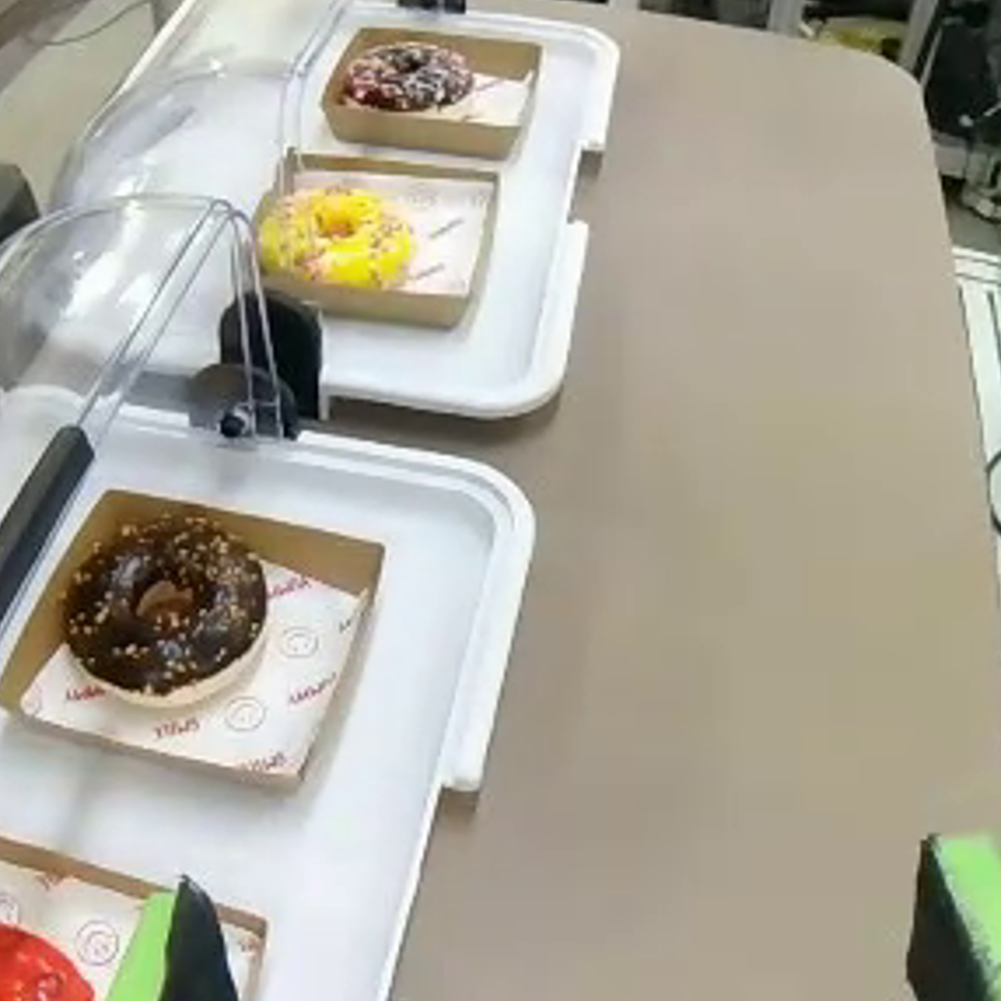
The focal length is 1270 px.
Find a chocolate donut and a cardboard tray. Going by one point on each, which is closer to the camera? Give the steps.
Chocolate donut: at (166, 607), depth ≈ 55.3 cm
Cardboard tray: at (502, 57), depth ≈ 91.6 cm
Comparison: 55.3 < 91.6
Closer: chocolate donut
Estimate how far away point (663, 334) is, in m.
0.744
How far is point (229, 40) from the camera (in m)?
0.642
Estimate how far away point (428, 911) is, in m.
0.497
